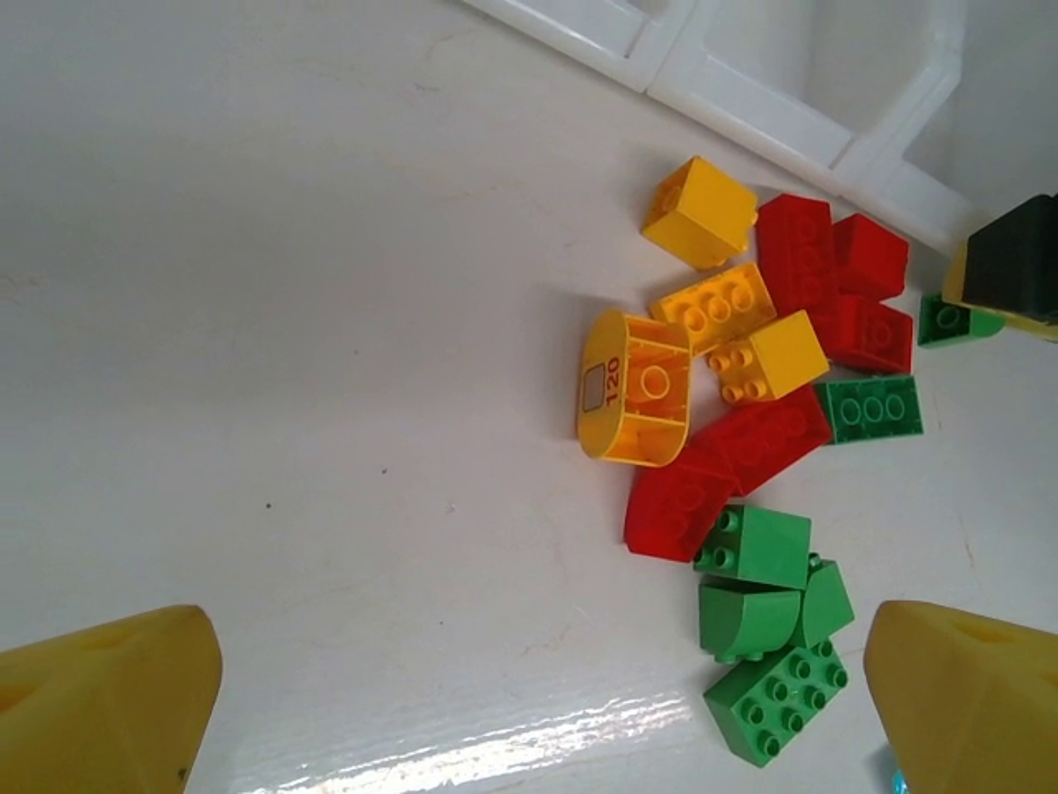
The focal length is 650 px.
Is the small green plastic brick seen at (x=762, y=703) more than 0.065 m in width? no
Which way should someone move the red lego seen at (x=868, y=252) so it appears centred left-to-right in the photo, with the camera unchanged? left
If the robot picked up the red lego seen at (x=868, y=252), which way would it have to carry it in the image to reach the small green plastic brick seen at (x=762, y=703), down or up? down
